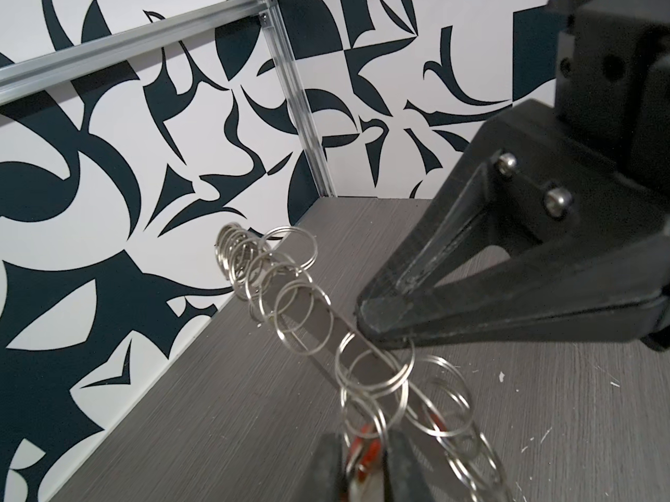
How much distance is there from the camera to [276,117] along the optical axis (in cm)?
82.1

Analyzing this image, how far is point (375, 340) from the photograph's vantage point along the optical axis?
9.9 centimetres

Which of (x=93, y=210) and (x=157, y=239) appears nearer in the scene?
(x=93, y=210)

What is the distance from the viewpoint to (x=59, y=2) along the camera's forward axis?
0.479m

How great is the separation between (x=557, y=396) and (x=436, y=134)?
0.532 m

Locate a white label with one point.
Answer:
(366, 451)

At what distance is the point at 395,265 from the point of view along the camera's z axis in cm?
10.7

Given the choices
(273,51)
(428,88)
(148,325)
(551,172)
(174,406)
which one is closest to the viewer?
(551,172)

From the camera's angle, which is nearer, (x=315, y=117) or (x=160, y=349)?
(x=160, y=349)

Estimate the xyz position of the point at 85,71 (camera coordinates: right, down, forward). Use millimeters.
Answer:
(-322, -219, 482)

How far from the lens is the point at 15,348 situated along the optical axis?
0.471 m

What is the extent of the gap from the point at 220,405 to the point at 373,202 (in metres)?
0.504

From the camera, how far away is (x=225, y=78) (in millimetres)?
698

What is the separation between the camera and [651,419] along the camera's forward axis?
0.322 m

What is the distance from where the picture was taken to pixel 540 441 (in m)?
0.340

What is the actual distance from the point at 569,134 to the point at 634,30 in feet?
0.094

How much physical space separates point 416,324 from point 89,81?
605 millimetres

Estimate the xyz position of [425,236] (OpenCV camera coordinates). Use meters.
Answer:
(0.029, -0.004, 0.109)
